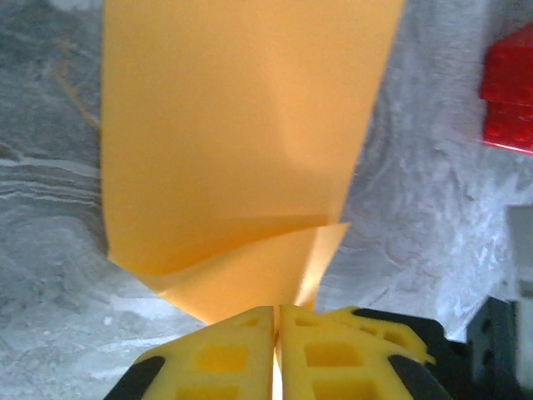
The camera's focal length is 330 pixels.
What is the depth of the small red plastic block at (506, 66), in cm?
18.8
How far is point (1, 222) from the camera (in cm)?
6.9
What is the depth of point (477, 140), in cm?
23.2
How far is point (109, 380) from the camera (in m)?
0.102
